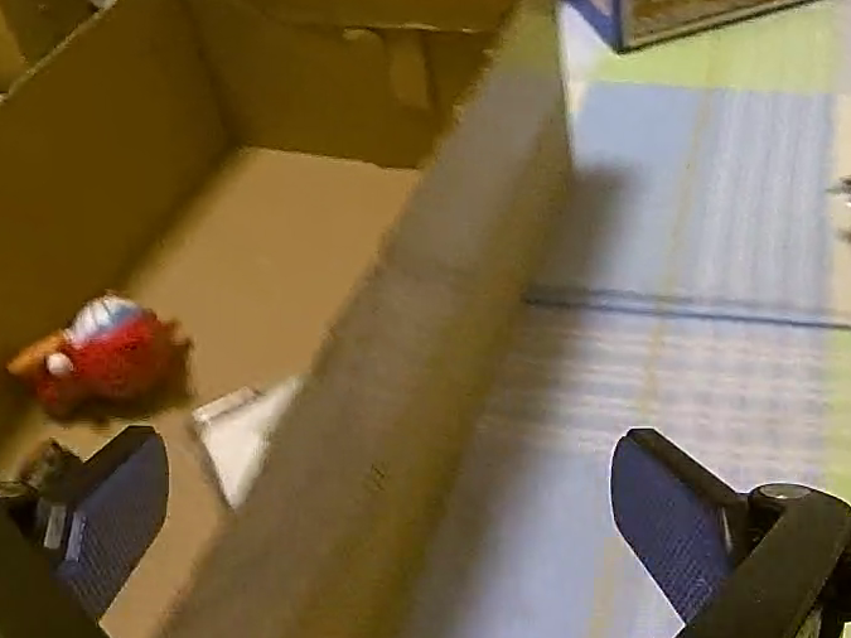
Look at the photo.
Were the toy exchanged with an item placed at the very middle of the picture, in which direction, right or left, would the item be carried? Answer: left
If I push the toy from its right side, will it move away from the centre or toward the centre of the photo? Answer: away from the centre
